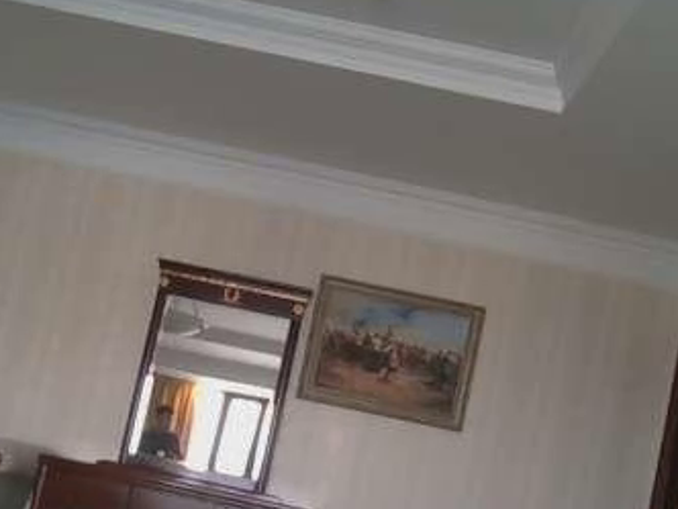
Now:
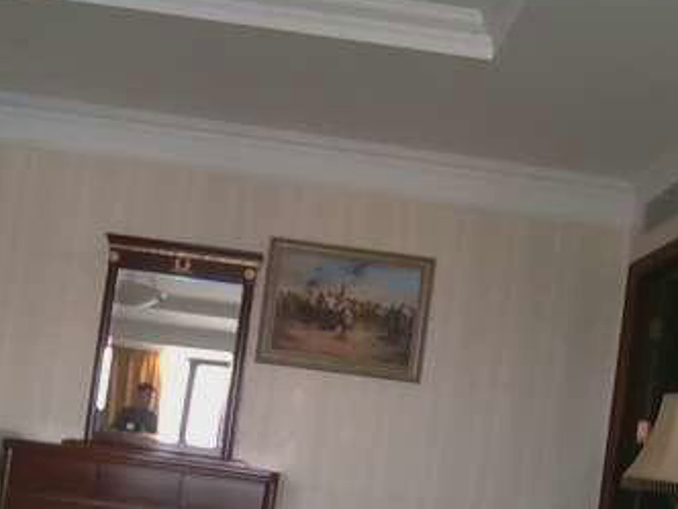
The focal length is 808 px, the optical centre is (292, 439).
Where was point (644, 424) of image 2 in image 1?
out of view
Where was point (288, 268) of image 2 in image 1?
[337, 307]
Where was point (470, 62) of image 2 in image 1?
[538, 113]
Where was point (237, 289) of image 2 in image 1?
[284, 323]
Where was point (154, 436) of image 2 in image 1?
[186, 465]
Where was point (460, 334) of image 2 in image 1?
[506, 385]
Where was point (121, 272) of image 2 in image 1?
[169, 299]
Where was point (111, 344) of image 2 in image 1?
[152, 370]
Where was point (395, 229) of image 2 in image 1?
[447, 276]
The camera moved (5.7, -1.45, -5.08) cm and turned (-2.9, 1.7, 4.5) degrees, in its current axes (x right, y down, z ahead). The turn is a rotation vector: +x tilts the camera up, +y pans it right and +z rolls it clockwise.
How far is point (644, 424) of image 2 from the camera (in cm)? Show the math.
Match in image 1: out of view, so can't triangulate
Depth ≈ 370.0 cm
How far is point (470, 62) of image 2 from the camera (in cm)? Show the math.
Match in image 1: (538, 113)
Lens distortion: small
With the camera's turn undone = (538, 113) rotated by (2.9, -1.7, -4.5) degrees = (489, 50)
Disparity in x = 489 - 470 = 19 px
Pixels from centre = 489 - 292 = 197 px
Depth = (focal length · move right - pixels from centre · move ahead) / disparity = (808 · 5.7 - 197 · (-5.08)) / 19 = (4605.6 - (-1000.76)) / 19 = 5606.36 / 19 = 295.1 cm
